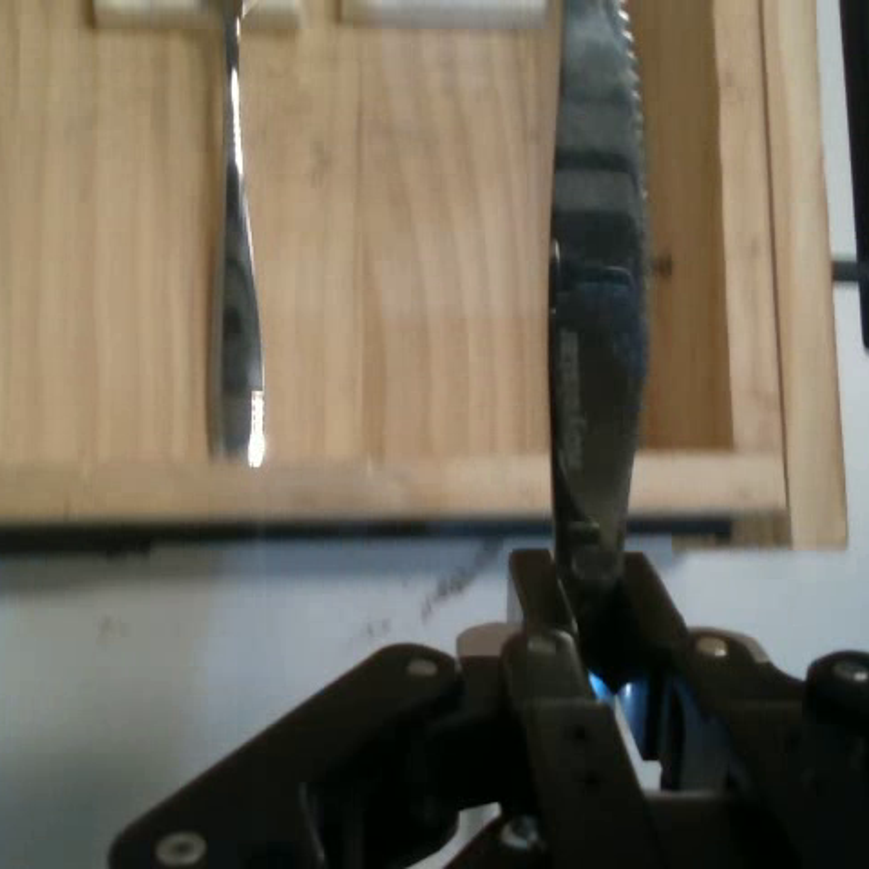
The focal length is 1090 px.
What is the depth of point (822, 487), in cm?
31.3
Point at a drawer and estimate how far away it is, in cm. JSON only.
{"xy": [38, 254], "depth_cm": 39.8}
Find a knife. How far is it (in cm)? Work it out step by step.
Position in the image: (596, 326)
Endpoints: (549, 310), (645, 310)
Apparent size = 645 - 549 = 96 px
True size ≈ 1.5 cm
Depth = focal length · true size / apparent size = 1090 · 1.5 / 96 = 17.0 cm
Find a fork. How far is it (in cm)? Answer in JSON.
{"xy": [238, 274], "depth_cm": 39.8}
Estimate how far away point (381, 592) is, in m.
0.406
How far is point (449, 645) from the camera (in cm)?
40.5
